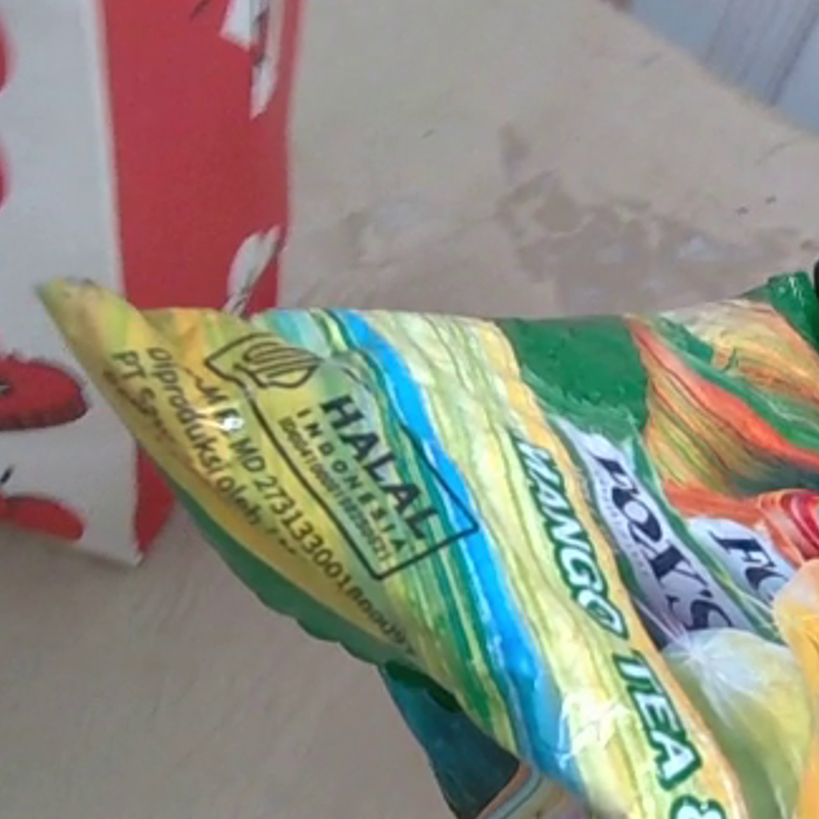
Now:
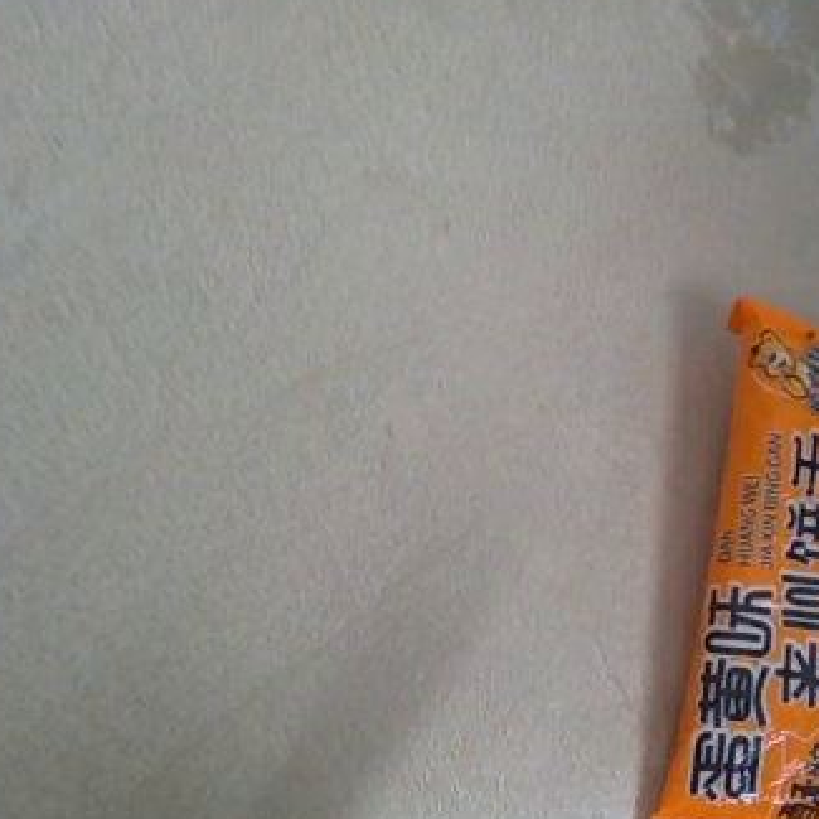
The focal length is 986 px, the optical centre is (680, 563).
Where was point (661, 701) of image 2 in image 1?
hidden
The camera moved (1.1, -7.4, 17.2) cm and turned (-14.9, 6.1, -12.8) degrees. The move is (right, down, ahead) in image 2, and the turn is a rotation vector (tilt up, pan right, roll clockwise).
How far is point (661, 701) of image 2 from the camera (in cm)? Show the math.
In image 1: hidden, so can't triangulate
Depth by eye ≈ 16.4 cm
